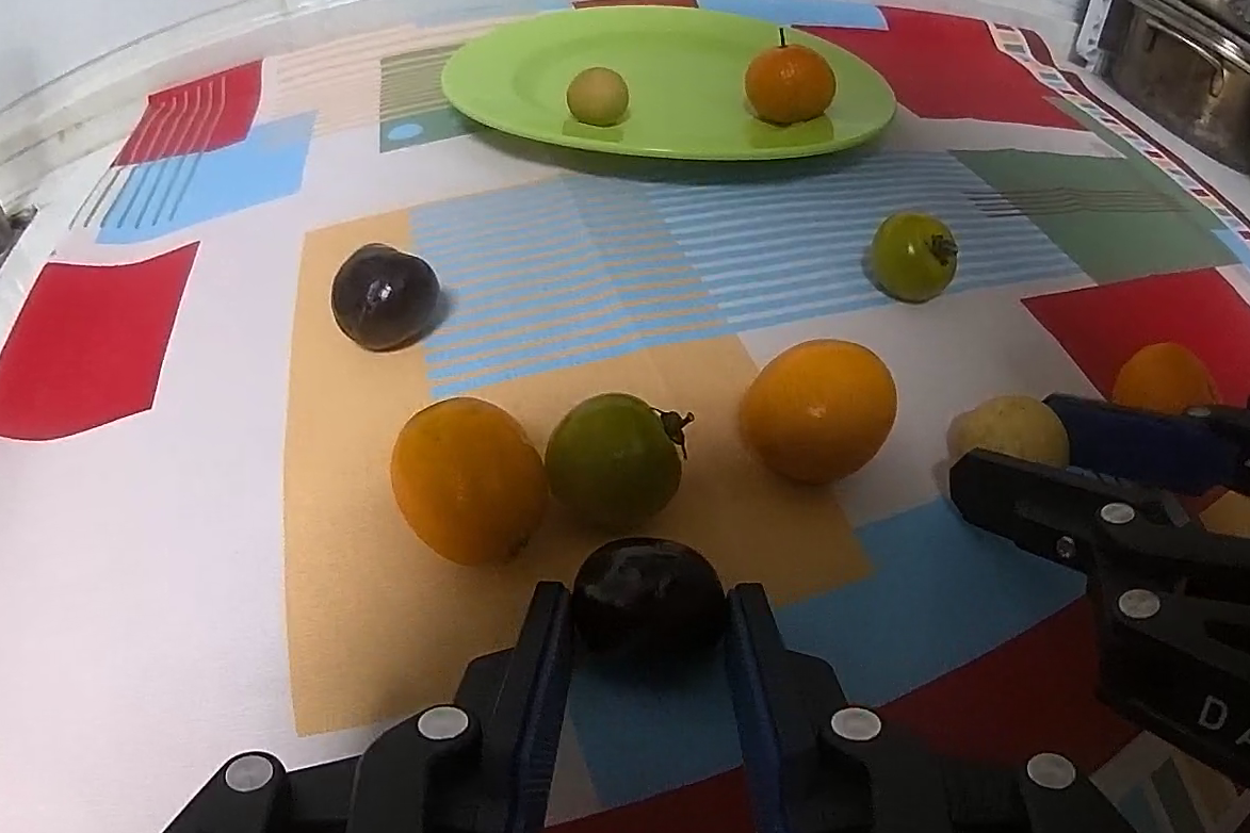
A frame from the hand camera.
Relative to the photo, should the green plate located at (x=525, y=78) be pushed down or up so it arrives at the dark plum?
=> down
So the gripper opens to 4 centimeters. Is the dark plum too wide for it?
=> no
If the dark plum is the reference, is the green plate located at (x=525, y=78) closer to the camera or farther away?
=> farther
